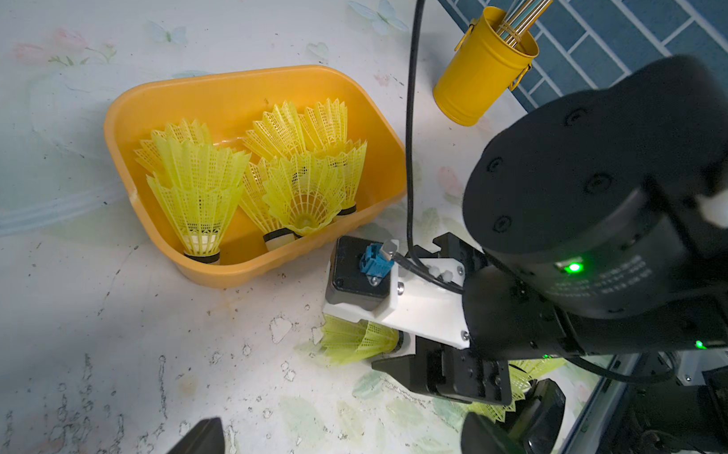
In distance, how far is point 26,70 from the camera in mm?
262

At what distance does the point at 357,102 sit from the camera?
0.338 m

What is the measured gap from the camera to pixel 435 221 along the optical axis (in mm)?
388

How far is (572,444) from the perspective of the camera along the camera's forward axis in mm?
329

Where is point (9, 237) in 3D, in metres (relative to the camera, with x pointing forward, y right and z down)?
(0.200, -0.261, 0.007)

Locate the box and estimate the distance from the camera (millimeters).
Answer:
(232, 273), 194 millimeters

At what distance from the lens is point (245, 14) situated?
0.423 meters

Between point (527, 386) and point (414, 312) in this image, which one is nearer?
point (414, 312)

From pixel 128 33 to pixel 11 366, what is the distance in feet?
1.068

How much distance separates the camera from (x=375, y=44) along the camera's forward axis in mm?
521

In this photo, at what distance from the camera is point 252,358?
0.758 ft

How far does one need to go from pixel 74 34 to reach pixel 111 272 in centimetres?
25.2

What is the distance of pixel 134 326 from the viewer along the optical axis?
20.7 centimetres

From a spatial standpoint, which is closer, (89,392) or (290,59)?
(89,392)

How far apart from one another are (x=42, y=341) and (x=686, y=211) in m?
0.325

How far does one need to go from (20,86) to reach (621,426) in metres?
0.698

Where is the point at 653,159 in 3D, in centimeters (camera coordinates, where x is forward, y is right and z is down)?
(8.6, 7.5, -1.6)

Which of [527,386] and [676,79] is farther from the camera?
[527,386]
